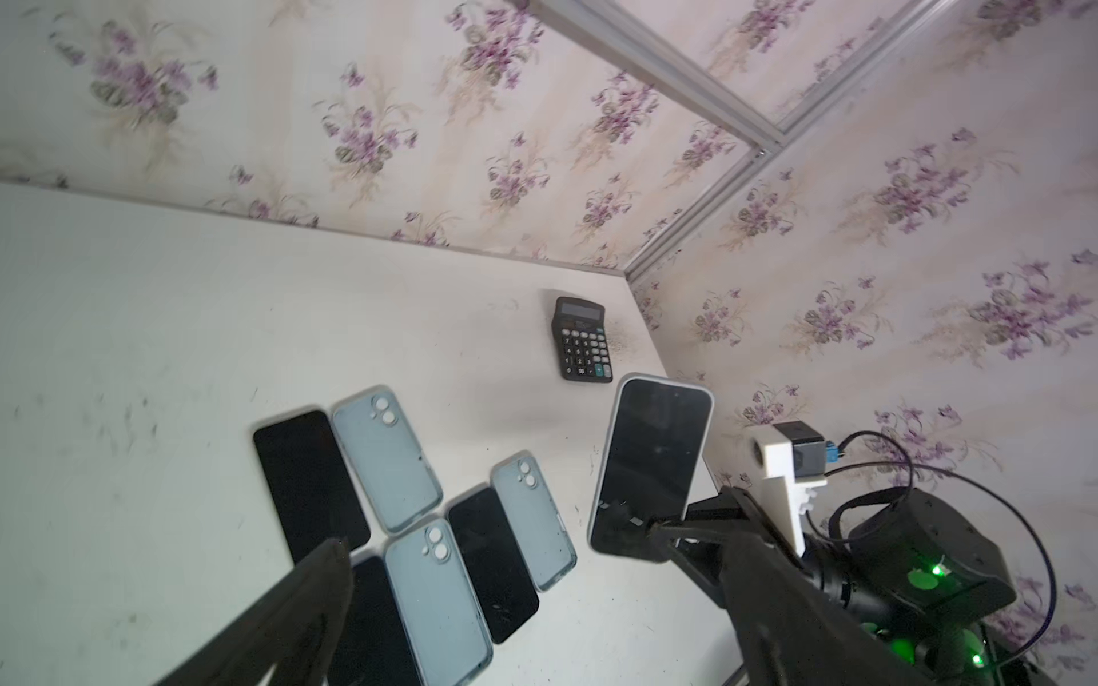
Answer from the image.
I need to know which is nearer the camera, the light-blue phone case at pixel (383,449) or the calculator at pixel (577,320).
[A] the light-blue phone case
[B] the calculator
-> A
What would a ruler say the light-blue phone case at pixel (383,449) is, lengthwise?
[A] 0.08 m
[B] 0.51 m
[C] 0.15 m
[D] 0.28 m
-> C
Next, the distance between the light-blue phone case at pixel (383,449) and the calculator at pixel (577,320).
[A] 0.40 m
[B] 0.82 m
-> A
